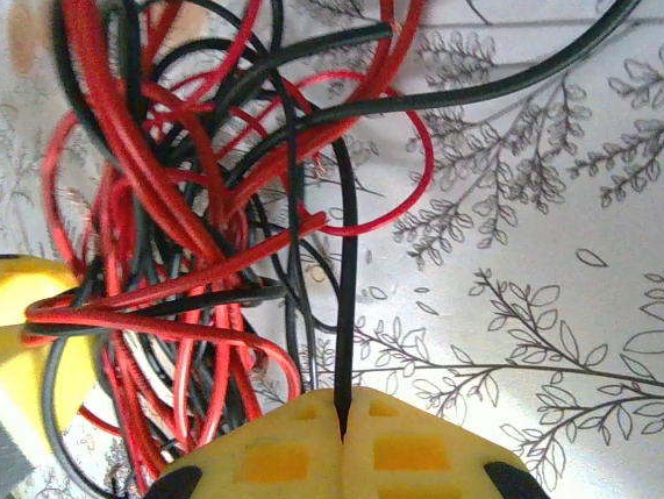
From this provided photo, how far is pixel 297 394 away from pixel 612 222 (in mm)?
91

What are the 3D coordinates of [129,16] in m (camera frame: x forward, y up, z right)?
(0.095, 0.049, -0.043)

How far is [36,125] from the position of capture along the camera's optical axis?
245 millimetres

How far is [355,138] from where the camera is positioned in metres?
0.116

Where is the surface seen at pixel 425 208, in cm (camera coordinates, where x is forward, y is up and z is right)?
(10.6, 1.0, 2.2)

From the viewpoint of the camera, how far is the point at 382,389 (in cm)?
12.0

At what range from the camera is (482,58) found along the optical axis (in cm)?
9.4

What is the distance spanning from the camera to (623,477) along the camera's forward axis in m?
0.087

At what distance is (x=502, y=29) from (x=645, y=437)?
83mm

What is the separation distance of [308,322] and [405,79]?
6.8cm

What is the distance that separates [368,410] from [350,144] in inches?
2.62

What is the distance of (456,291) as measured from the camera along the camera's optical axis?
10.4 cm

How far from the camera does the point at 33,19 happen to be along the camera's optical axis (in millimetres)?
231

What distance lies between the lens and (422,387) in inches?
4.42

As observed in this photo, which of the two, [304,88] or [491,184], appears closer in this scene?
[491,184]

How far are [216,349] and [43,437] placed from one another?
0.056 metres

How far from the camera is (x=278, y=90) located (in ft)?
0.372

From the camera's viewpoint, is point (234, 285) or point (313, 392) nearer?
point (313, 392)

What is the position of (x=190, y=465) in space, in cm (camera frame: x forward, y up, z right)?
(6.4, -3.0, -2.0)

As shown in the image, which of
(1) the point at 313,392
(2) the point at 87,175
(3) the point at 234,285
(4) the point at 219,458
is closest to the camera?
(4) the point at 219,458

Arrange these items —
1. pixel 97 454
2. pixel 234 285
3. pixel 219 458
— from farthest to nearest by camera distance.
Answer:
pixel 97 454 → pixel 234 285 → pixel 219 458

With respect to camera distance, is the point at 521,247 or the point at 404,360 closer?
the point at 521,247

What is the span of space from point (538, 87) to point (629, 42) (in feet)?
0.052
